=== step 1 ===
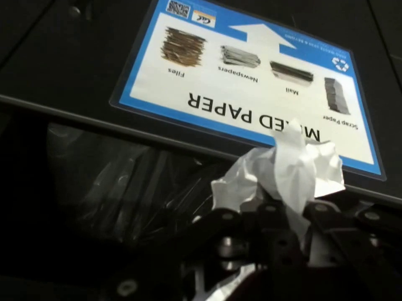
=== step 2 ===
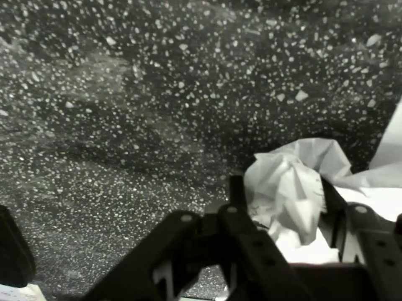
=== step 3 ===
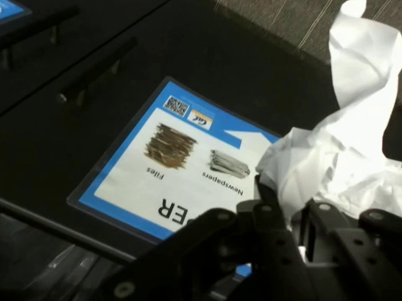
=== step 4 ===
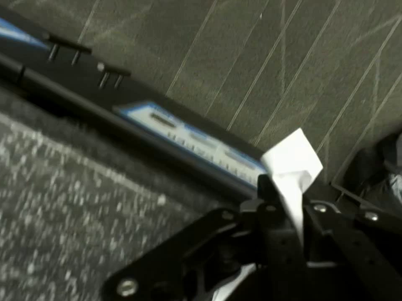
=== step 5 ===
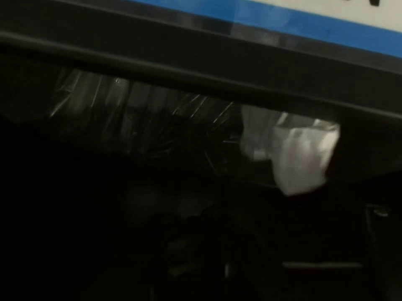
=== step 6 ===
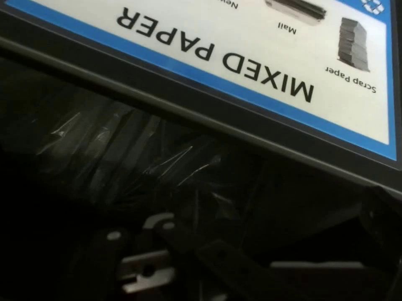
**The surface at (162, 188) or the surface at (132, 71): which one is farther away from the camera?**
The surface at (162, 188).

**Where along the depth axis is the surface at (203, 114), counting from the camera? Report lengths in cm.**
19.6 cm.

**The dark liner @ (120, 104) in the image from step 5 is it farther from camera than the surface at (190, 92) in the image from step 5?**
Yes.

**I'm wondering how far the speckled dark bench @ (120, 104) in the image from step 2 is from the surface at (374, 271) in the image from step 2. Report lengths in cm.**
14.1 cm.

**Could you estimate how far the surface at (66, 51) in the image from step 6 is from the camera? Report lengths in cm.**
19.4 cm.

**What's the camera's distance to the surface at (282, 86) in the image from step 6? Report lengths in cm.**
22.0 cm.

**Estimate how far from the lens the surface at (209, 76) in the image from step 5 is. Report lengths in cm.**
11.6 cm.

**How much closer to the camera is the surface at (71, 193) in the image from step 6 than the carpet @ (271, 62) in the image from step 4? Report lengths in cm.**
45.6 cm.

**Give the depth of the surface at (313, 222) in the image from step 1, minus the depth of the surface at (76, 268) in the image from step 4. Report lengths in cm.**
-5.7 cm.

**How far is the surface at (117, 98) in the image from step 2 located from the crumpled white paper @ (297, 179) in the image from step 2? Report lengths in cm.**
10.2 cm.

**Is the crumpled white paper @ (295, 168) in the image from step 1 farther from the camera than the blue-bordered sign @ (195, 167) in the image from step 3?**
No.

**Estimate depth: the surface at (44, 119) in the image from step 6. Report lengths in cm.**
39.4 cm.

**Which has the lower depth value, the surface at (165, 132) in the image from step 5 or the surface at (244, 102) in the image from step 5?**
The surface at (244, 102) in the image from step 5.

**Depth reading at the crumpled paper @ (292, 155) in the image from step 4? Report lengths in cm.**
14.7 cm.

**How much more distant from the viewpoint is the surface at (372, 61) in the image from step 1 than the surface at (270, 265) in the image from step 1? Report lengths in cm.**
36.5 cm.

